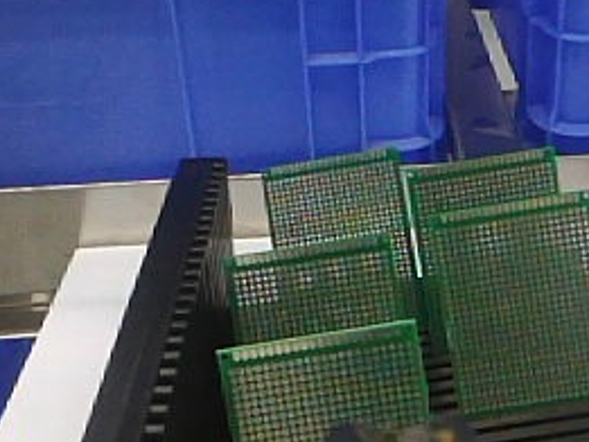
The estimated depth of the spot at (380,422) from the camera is 33 centimeters.
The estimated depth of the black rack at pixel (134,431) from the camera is 30 centimeters.
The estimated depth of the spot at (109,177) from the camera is 63 centimeters.
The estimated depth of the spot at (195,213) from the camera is 43 centimeters.
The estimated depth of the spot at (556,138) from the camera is 61 centimeters.
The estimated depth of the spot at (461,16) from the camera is 78 centimeters.
